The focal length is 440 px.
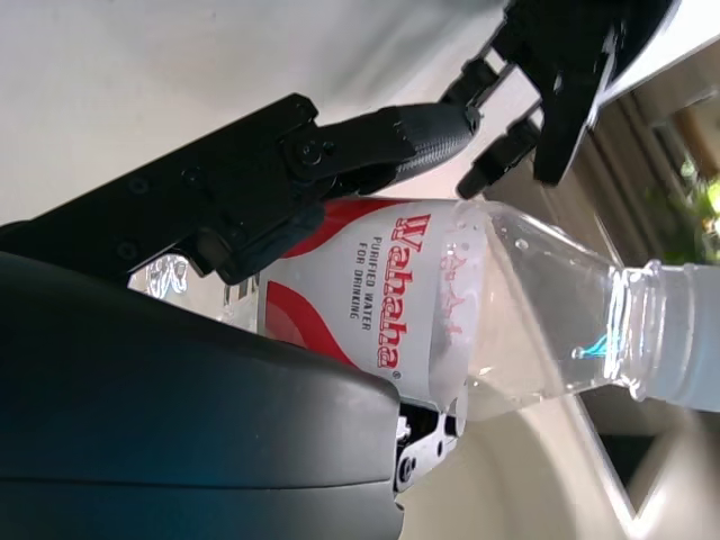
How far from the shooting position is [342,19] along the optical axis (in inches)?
9.95

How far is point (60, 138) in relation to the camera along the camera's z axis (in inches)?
10.04

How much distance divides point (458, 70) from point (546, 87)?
0.144 meters

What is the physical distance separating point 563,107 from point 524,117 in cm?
8.1

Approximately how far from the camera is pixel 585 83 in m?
0.232

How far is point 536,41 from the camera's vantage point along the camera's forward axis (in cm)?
24.6

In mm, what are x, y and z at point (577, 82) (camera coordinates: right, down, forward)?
(111, -100, 234)

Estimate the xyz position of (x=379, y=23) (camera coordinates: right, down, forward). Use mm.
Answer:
(6, -151, 268)

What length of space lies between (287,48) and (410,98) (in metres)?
0.162

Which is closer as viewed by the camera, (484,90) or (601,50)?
(601,50)

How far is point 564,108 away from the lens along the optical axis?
23.8 cm

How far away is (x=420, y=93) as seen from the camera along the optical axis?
0.395 m

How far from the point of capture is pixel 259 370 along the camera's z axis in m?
0.065

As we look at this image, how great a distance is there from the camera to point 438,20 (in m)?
0.285

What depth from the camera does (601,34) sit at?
231mm

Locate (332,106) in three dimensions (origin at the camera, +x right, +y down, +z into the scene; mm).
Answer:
(-29, -132, 353)

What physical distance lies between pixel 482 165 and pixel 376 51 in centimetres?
11.5

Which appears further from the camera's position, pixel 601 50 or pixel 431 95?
pixel 431 95

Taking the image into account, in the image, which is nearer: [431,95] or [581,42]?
[581,42]

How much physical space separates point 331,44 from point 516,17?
0.110 m

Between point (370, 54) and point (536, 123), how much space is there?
12.5cm
